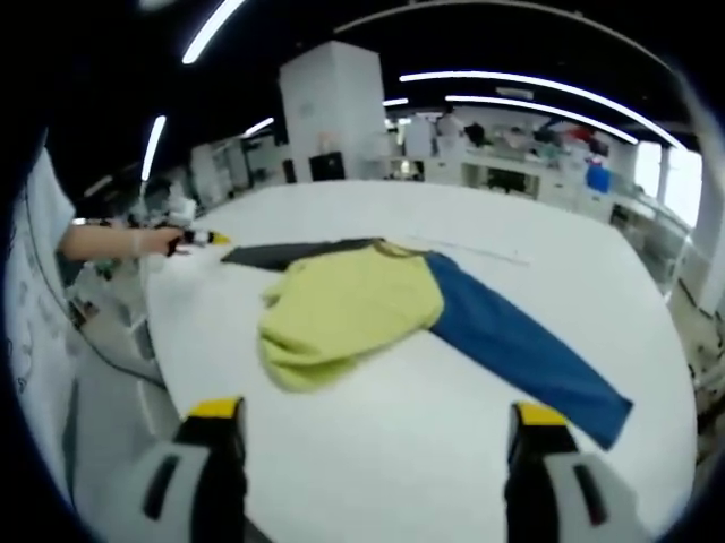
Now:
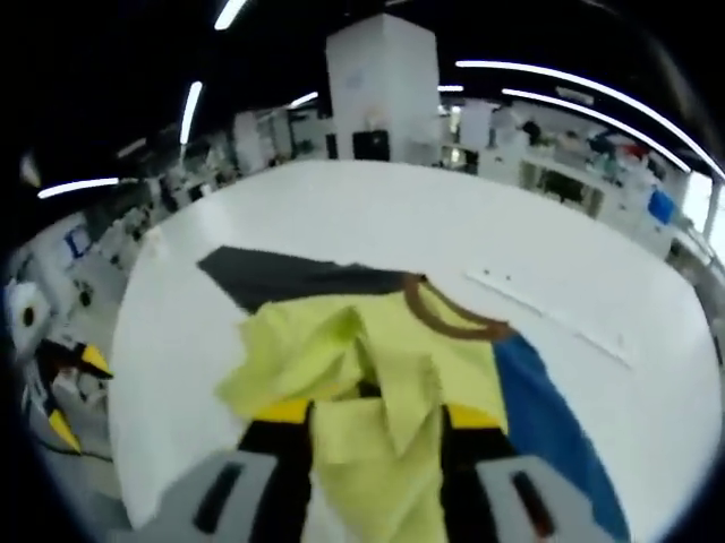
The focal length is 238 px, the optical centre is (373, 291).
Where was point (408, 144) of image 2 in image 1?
[360, 162]
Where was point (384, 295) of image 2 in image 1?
[361, 248]
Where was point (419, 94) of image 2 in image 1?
[367, 112]
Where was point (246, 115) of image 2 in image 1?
[202, 149]
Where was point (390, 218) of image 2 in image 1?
[355, 216]
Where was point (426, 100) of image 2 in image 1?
[373, 118]
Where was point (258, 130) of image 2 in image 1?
[215, 163]
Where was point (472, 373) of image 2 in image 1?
[414, 269]
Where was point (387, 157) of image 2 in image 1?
[343, 176]
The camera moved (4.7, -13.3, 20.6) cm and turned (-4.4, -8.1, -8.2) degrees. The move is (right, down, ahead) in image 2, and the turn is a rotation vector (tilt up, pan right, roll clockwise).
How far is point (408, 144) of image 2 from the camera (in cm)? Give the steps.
Match in image 1: (360, 162)
Lens distortion: too large to triangulate
Depth ≈ 232.4 cm
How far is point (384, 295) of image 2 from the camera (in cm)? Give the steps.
Match in image 1: (361, 248)
Lens distortion: small
Corrected for the turn = (361, 248) rotated by (4.4, 8.1, 8.2) degrees = (402, 230)
Disparity in y = 230 − 295 = -65 px
Pixels from centre = 230 − 291 = -61 px
Depth = (focal length × move down − pixels from centre × move ahead) ÷ disparity = (238 × (-13.3) − (-61) × 20.6) ÷ (-65) = (-3165.4 − (-1256.6)) ÷ (-65) = -1908.8 ÷ (-65) = 29.4 cm
